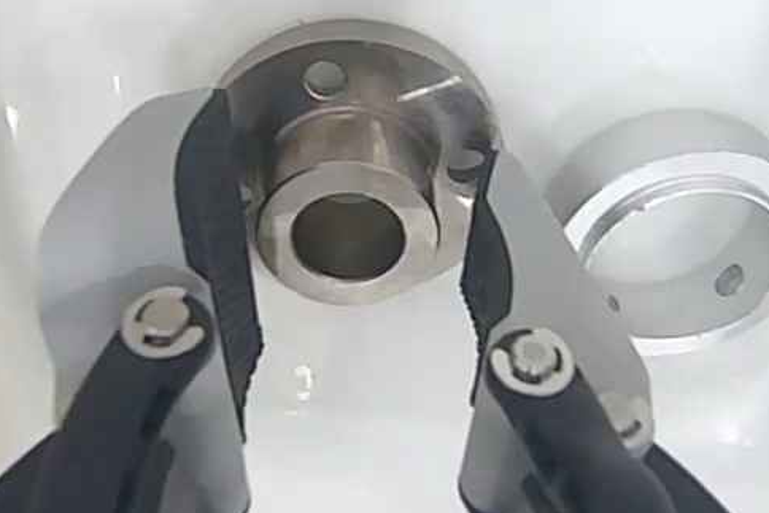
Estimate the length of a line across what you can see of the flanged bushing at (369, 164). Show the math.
Actual size: about 4.6 cm
Edge pixels: (342, 20), (395, 293)
Apparent size = sqrt((395 - 342)^2 + (293 - 20)^2) = 278 px
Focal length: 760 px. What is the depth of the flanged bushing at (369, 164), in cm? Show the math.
Distance from the camera = focal length * actual size / apparent size = 760 * 4.6 / 278 = 12.6 cm
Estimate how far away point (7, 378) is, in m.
0.173
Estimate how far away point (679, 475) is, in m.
0.083
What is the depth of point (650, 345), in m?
0.153
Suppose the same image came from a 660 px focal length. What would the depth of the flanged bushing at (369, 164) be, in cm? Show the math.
Distance from the camera = focal length * actual size / apparent size = 660 * 4.6 / 278 = 10.9 cm
